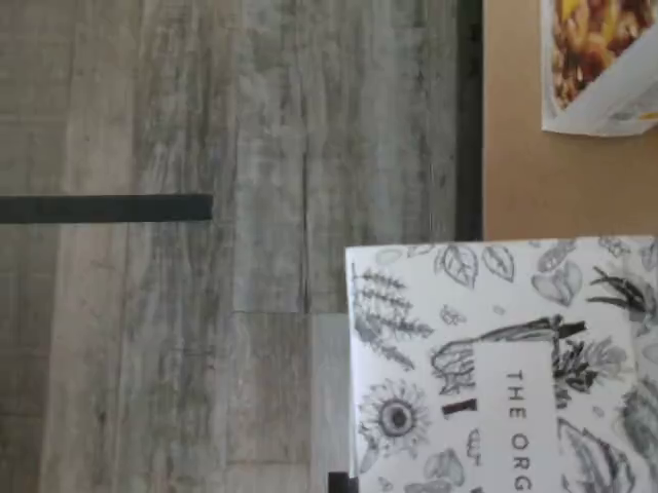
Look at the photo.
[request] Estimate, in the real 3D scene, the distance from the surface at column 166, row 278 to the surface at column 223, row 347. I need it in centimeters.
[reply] 6.1
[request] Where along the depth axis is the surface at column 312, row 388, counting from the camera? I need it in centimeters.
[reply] 40.8
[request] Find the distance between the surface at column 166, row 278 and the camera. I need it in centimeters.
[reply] 41.7
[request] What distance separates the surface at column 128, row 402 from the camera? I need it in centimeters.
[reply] 40.6
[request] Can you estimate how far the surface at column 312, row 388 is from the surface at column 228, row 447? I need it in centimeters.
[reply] 6.5
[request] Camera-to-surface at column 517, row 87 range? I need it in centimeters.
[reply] 36.0
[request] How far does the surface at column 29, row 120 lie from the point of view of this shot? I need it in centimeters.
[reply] 43.2
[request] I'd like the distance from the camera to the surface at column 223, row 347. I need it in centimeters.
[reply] 41.0
